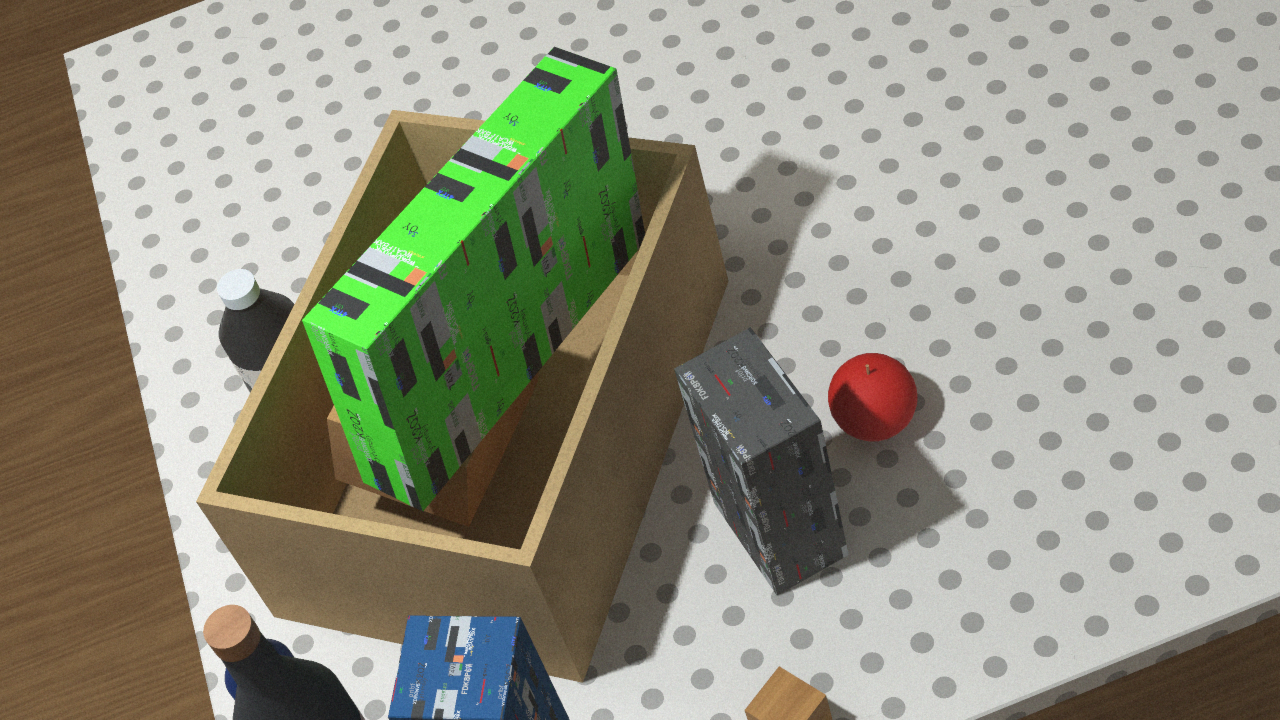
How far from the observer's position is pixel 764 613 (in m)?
1.510

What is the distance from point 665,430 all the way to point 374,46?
0.569 meters

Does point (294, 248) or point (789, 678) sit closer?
point (789, 678)

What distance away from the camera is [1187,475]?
1511 mm

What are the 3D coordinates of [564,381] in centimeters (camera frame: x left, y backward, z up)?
(6.2, -166.8, -1.8)

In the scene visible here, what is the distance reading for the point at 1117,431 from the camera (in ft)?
5.069

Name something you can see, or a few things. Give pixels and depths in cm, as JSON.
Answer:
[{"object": "box", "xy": [764, 459], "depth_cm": 138.3}]

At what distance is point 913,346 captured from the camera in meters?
1.627

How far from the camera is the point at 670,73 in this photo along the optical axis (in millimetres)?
1856

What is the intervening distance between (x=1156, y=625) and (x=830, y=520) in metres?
0.241

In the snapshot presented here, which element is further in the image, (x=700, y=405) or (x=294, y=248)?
(x=294, y=248)

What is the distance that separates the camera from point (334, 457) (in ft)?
5.047

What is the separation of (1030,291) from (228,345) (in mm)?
638

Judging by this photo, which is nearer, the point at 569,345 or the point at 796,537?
the point at 796,537

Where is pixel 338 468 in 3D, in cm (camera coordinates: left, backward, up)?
(22.9, -155.1, -8.2)

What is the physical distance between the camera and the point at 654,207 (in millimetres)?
1630

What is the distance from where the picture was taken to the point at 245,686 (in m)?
1.260

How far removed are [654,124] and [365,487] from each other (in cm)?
46.2
